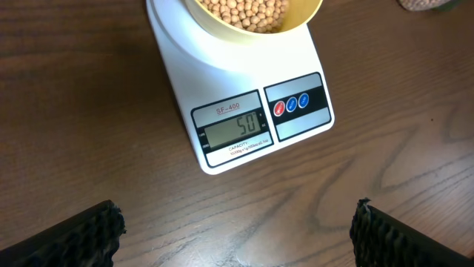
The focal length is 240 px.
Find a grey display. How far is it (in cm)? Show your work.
Pixel: (241, 126)
Edge pixels: (207, 137), (258, 120)
Apparent size = sqrt((258 - 207)^2 + (137 - 120)^2) = 54 px
Physical size: about 5.0 cm
Depth = focal length * physical size / apparent size = 240 * 5.0 / 54 = 22.2 cm
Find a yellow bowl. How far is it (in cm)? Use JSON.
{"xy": [223, 33], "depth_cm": 17.8}
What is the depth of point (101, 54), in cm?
21.2
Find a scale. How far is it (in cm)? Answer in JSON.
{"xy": [250, 88], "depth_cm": 22.5}
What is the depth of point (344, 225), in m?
0.266
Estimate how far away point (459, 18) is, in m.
0.358
